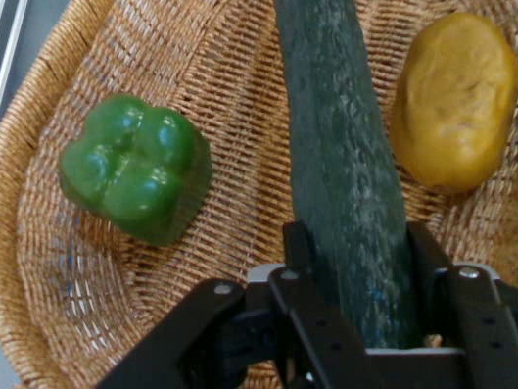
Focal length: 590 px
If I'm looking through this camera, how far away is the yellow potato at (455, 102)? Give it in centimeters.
26.8 cm from the camera.

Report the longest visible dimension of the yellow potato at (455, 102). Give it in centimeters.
8.6 cm or so.

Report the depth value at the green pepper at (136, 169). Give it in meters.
Maybe 0.268 m.

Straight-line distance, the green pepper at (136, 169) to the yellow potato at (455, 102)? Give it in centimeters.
Somewhere around 14.7 cm.

